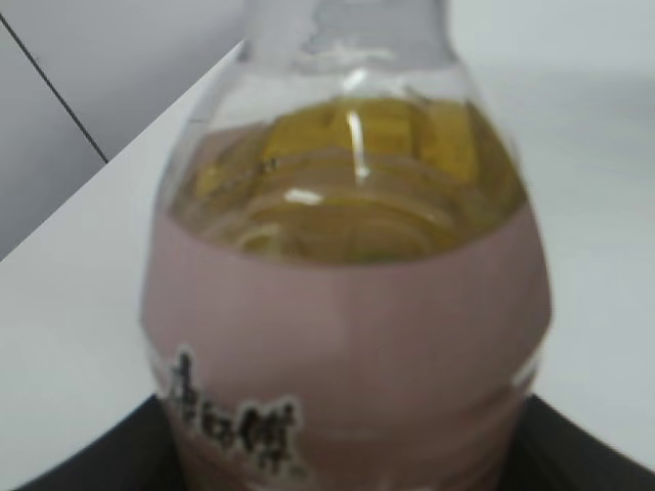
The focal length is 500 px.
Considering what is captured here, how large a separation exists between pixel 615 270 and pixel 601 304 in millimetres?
27

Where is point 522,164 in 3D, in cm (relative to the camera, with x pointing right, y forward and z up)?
(14.5, 38.1, 5.1)

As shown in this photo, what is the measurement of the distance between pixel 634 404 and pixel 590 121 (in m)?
0.229

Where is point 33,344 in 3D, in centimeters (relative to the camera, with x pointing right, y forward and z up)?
(-20.9, 35.7, -7.9)

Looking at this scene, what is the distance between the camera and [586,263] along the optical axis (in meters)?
0.315

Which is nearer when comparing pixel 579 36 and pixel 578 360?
pixel 578 360

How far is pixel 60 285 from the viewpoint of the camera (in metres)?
0.390

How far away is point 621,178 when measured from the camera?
0.352m

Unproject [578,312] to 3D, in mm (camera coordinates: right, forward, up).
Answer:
(145, 296, -47)

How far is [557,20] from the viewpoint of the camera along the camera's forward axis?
49.6 cm

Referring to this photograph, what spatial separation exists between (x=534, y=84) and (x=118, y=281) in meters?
0.380

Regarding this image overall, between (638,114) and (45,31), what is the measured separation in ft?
1.727

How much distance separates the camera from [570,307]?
0.983 feet

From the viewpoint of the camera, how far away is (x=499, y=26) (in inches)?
20.14

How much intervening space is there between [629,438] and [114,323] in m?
0.320

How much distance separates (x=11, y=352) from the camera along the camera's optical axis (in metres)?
0.356

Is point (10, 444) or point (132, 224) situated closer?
point (10, 444)

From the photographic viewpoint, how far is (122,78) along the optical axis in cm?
56.0

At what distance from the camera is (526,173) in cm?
37.5

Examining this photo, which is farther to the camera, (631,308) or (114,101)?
(114,101)

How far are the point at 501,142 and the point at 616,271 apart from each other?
0.137 meters
